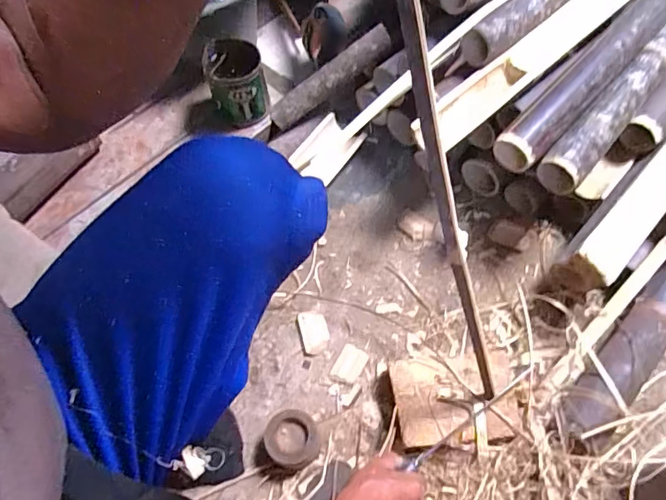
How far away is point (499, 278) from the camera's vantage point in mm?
803

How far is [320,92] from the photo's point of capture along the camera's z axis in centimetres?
85.1

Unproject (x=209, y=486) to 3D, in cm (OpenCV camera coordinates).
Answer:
(-16.4, 31.6, 67.5)

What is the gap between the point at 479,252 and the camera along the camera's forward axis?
2.665ft

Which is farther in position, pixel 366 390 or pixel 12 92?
pixel 366 390

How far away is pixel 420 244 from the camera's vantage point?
81.9cm

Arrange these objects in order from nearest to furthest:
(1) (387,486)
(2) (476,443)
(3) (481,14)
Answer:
(1) (387,486), (2) (476,443), (3) (481,14)

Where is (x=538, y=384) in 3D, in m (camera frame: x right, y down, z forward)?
(0.291, 0.190, 0.690)

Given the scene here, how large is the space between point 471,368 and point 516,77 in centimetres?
44.1

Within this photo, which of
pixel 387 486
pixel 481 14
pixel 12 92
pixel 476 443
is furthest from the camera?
pixel 481 14

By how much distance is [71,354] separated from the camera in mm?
381

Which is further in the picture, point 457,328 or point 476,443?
point 457,328

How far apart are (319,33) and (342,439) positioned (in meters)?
0.665

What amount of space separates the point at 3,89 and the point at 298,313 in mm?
532

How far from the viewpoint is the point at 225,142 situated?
355 mm

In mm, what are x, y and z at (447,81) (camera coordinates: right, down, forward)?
(180, -266, 756)

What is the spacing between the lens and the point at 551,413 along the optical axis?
656 mm

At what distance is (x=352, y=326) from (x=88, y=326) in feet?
1.457

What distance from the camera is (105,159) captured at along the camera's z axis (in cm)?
85.9

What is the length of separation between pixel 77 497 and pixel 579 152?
0.679 metres

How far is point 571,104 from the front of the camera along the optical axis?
666mm

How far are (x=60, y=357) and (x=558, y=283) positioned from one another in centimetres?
66.4

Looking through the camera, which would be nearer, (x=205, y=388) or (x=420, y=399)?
(x=205, y=388)
